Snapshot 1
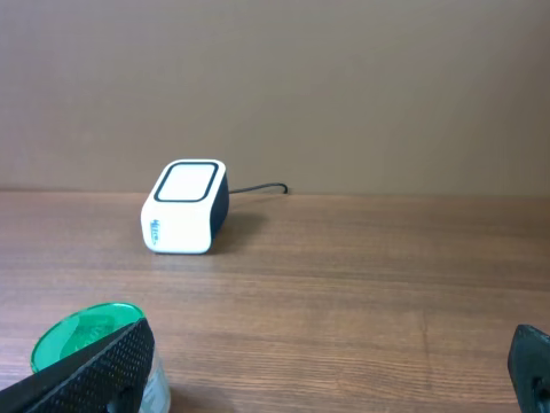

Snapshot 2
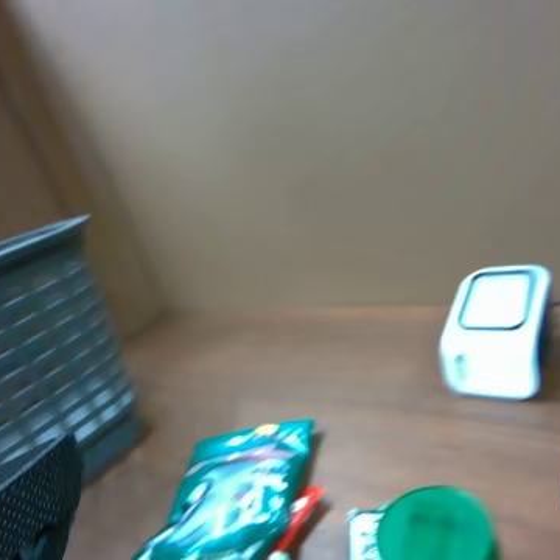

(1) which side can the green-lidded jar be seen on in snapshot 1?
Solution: left
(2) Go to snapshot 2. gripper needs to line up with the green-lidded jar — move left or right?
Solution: right
